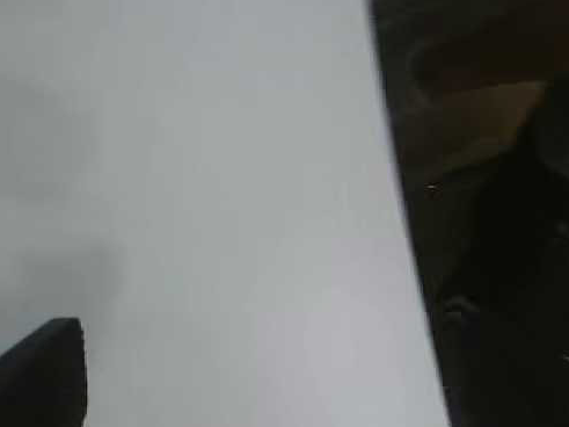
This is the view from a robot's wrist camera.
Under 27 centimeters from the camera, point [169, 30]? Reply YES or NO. NO
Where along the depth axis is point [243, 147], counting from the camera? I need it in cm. 35.1 centimeters
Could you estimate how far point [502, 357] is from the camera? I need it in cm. 10.5 centimeters
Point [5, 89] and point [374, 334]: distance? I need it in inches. 9.7 inches
